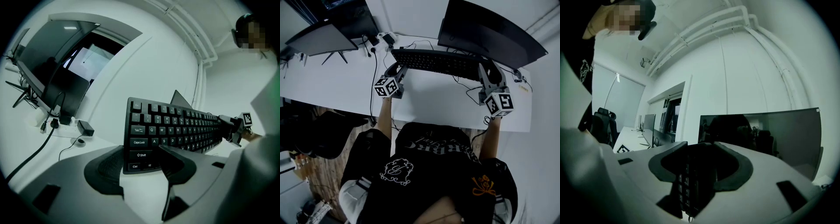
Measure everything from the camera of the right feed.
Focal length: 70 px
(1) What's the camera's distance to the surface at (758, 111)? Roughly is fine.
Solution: around 386 mm
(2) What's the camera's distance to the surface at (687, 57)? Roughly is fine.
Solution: around 1237 mm
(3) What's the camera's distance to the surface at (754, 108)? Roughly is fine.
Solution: around 411 mm
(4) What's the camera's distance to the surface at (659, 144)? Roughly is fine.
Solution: around 746 mm
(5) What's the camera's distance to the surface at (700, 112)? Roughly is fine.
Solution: around 660 mm
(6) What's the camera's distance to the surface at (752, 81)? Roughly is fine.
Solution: around 457 mm
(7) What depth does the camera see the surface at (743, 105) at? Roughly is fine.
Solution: around 463 mm
